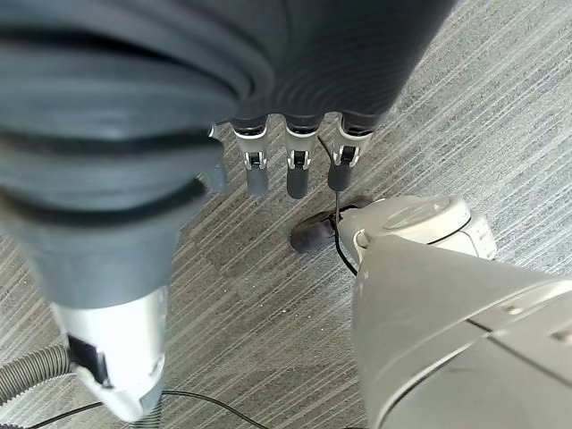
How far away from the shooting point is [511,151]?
518 millimetres

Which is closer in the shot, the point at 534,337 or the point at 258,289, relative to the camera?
the point at 534,337

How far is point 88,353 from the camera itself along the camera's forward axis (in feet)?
0.212

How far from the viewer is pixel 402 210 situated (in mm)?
280

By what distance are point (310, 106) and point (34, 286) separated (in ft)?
3.062

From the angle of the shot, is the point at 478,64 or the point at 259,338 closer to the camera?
the point at 478,64

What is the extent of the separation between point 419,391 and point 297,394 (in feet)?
2.277

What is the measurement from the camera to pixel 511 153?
51.9 cm

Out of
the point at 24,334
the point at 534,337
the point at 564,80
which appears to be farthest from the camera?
the point at 24,334

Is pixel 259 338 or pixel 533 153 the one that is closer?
pixel 533 153

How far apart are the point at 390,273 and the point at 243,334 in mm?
575

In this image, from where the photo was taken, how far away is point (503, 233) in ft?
1.798

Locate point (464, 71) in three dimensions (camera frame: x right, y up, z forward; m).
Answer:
(0.348, 0.287, 0.506)

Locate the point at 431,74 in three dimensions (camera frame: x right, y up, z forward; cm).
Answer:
(29.3, 28.5, 51.6)

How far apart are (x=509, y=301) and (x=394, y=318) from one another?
0.142 ft

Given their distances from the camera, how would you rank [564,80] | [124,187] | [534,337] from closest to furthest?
1. [124,187]
2. [534,337]
3. [564,80]

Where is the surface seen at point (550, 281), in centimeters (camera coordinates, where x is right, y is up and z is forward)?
(9.8, -1.8, 9.9)

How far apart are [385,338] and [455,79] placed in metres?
0.579

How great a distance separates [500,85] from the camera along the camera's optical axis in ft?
1.643

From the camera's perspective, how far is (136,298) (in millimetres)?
61

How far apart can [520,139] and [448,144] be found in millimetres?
122

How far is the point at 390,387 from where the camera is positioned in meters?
0.101

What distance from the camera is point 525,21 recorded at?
0.474 meters
